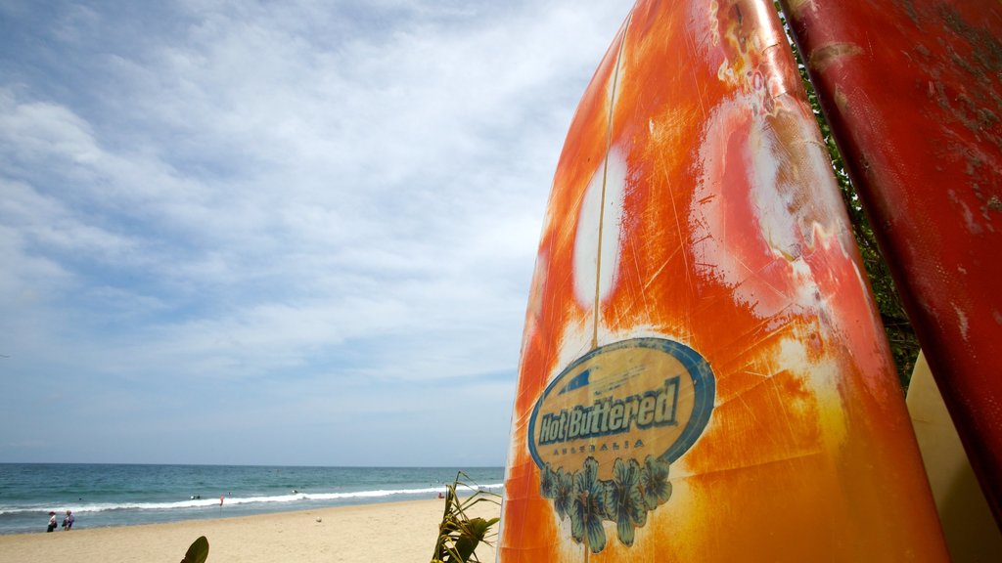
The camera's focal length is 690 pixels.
**Question:** How much distance separates the camera from the oval logo badge? (Unit: cm)
**Answer:** Roughly 68.4cm.

**Question:** What is the distance between the camera and the floral decal seen at x=607, y=498? (Unit: cm)
**Answer:** Roughly 67.2cm from the viewpoint.

**Question:** How long is the oval logo badge, measured along its longest visible side? (Unit: cm)
**Answer:** Probably 20.9cm.

**Question:** The length of the floral decal seen at x=607, y=498 is what? (Unit: cm)
**Answer:** I make the floral decal seen at x=607, y=498 about 12.5cm.

